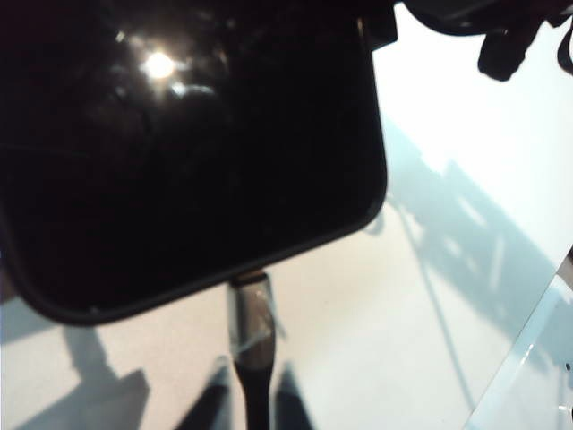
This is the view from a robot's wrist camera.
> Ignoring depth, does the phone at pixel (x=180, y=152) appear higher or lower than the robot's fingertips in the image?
higher
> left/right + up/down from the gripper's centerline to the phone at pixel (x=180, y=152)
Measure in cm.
1.0 left; 5.5 up
